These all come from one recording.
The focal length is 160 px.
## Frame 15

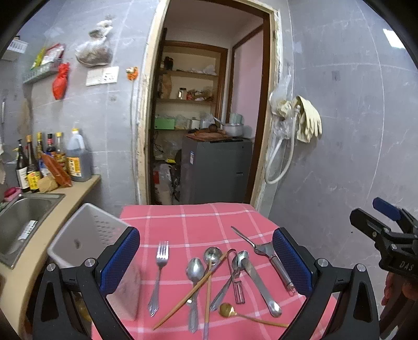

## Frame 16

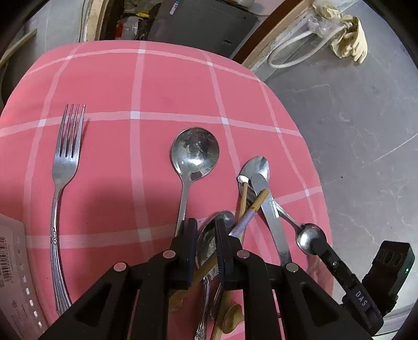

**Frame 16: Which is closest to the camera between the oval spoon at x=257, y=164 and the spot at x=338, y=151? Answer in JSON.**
{"answer": "oval spoon at x=257, y=164"}

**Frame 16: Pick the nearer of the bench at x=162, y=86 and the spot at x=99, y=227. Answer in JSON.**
{"answer": "spot at x=99, y=227"}

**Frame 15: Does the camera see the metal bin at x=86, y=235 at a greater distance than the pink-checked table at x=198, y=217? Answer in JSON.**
{"answer": false}

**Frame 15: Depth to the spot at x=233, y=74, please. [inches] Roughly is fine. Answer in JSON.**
{"answer_in": 64}

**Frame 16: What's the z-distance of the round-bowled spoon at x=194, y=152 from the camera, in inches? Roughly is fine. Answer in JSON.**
{"answer_in": 5}

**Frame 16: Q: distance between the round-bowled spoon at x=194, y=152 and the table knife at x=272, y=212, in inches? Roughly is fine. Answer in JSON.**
{"answer_in": 4}

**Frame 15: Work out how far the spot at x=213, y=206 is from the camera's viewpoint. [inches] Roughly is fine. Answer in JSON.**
{"answer_in": 21}

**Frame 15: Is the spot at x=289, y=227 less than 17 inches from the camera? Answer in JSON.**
{"answer": false}

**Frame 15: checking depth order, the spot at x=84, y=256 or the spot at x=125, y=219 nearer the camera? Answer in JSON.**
{"answer": "spot at x=84, y=256"}

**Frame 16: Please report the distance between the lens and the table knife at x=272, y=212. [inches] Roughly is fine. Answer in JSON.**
{"answer_in": 6}

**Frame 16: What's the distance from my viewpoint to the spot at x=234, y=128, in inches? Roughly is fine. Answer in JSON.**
{"answer_in": 7}

